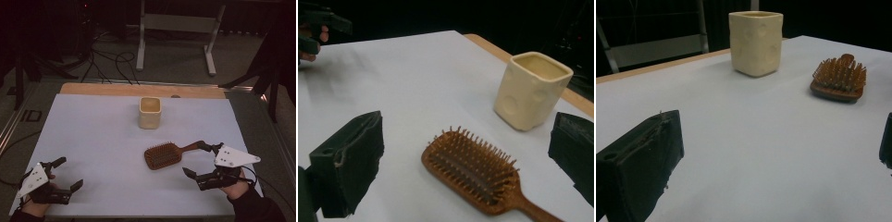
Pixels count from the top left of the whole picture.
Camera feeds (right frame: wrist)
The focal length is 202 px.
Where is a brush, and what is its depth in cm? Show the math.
Location: (839, 79)
Edge pixels: (815, 70), (865, 83)
Size in the image = √((865 − 815)² + (83 − 70)²) = 52 px
Real size ≈ 8.5 cm
Distance from the camera = focal length × real size ÷ size in the image = 202 × 8.5 ÷ 52 = 33.0 cm
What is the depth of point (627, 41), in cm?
158.0
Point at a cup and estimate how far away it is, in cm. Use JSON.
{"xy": [756, 42], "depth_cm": 35.3}
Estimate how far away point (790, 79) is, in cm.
39.4
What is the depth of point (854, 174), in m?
0.194
